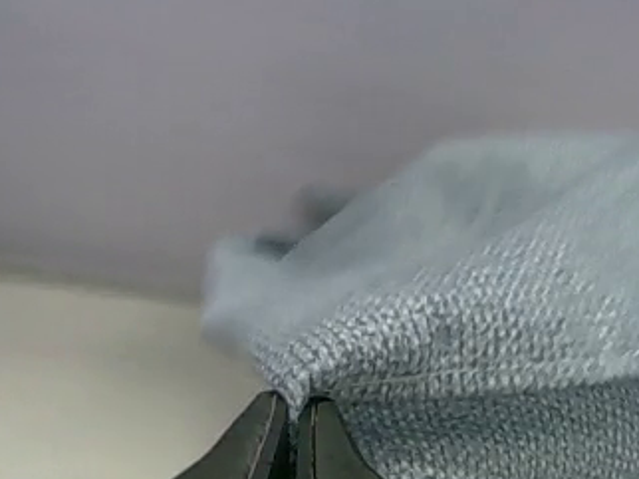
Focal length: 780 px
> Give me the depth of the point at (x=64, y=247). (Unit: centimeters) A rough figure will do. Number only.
73
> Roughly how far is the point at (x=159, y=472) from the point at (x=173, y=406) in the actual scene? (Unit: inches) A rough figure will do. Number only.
3
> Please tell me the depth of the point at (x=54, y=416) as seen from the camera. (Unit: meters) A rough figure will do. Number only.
0.67
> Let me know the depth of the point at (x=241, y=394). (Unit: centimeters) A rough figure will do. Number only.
75
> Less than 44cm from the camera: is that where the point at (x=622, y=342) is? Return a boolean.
true
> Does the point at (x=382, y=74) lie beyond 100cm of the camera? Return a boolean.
false
